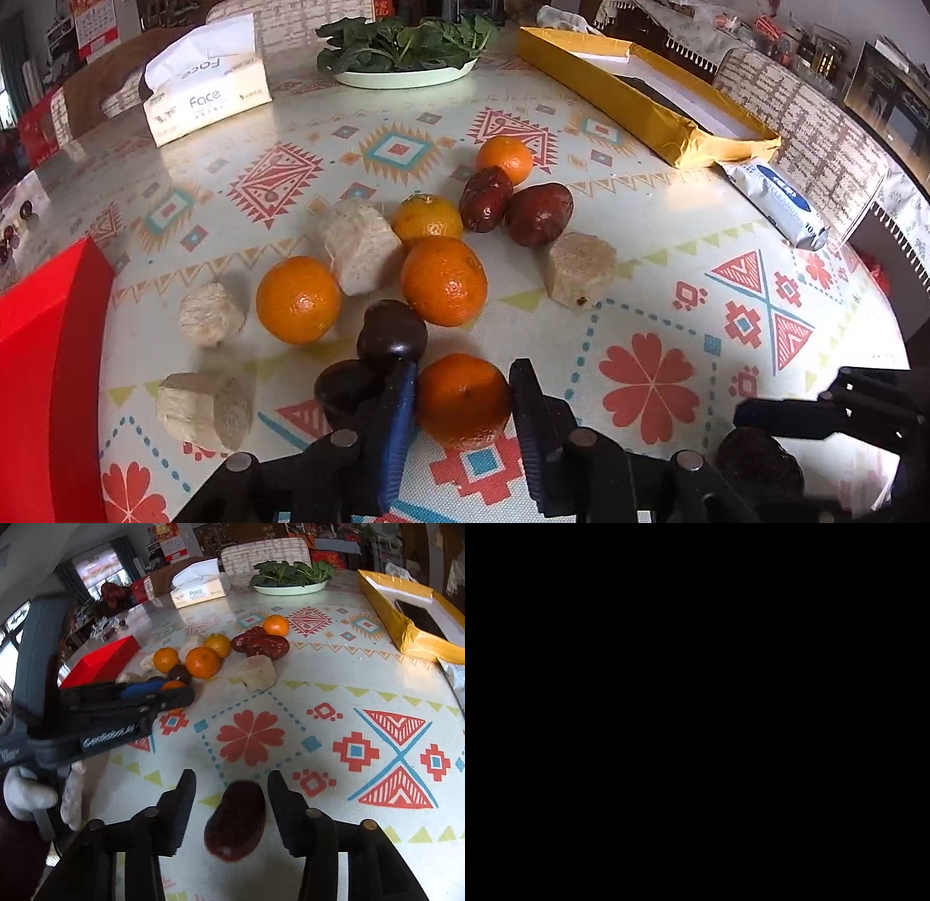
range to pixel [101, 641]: 23.4 in.
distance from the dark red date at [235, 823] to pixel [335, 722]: 4.2 in.
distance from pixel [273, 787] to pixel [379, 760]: 3.4 in.
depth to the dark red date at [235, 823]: 3.6 in.
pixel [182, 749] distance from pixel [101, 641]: 27.3 in.
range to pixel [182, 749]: 6.6 in.
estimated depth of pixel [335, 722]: 5.6 in.
